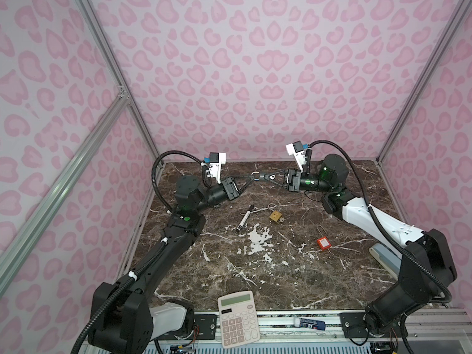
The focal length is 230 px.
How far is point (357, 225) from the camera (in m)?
0.59
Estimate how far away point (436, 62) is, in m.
0.85
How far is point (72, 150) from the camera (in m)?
0.71
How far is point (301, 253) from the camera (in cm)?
90.8
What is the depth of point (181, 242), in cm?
54.5
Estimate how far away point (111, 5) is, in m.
0.75
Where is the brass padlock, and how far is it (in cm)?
(276, 215), 100.1 cm
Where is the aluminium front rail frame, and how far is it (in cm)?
(452, 331), 74.0 cm
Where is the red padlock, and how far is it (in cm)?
(323, 242), 91.9 cm
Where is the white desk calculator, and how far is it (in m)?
(238, 325), 0.733 m
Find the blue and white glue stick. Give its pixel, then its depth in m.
(305, 323), 0.733 m
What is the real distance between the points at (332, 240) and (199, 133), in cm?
77.8
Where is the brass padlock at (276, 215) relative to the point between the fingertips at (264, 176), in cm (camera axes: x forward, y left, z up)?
30.4, -5.8, -16.4
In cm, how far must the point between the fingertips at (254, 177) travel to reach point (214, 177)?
11.7
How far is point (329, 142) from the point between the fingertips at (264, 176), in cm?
22.9
